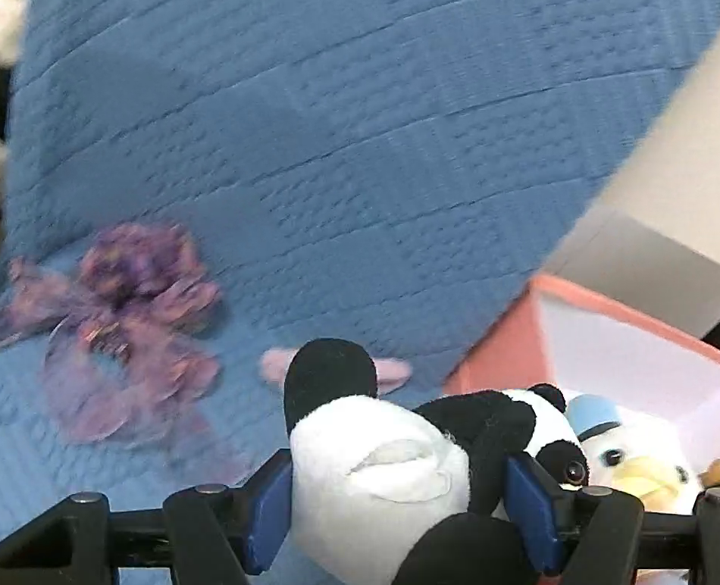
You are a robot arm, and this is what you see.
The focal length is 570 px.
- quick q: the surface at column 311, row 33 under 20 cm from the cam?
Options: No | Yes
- No
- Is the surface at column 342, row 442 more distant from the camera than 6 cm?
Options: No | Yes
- Yes
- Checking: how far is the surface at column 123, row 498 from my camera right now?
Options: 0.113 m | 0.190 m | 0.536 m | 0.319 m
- 0.319 m
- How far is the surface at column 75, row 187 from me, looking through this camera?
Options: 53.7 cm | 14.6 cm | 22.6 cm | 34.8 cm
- 34.8 cm
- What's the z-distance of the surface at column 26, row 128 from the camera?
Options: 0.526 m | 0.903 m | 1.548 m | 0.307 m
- 0.307 m
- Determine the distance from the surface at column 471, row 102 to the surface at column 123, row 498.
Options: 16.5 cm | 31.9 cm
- 31.9 cm
